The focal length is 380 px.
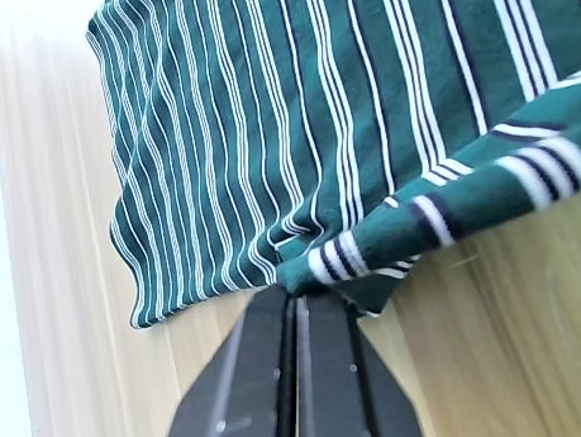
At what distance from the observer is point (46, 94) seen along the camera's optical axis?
0.50 meters

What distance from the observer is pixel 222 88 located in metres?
0.23

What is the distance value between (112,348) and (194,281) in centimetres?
17.8

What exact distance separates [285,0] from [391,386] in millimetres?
183

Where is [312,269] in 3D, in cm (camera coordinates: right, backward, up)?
(0.5, -8.3, -1.1)

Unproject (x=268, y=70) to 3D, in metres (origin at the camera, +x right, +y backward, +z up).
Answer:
(-0.011, -0.199, 0.074)

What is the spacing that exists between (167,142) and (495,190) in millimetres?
250

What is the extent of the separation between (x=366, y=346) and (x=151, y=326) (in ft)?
0.88

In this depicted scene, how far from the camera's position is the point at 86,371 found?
42.0 centimetres

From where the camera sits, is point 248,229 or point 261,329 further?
point 248,229

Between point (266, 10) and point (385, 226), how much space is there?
0.16 metres

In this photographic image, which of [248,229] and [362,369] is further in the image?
[248,229]

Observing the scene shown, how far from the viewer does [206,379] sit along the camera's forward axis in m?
0.06

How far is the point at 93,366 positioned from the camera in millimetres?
404

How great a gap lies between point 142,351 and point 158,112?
0.637 ft

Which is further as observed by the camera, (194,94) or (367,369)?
(194,94)

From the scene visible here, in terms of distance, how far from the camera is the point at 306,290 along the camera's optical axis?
8.2 centimetres

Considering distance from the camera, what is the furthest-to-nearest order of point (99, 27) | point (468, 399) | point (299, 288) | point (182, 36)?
1. point (99, 27)
2. point (182, 36)
3. point (468, 399)
4. point (299, 288)

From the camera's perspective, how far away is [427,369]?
13.3 centimetres

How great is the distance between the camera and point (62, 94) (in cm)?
45.2

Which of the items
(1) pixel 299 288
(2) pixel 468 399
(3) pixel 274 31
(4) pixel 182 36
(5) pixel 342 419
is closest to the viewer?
(5) pixel 342 419

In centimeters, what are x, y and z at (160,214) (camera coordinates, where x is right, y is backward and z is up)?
(-10.0, -29.3, 0.2)

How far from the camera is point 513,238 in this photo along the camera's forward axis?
115 millimetres
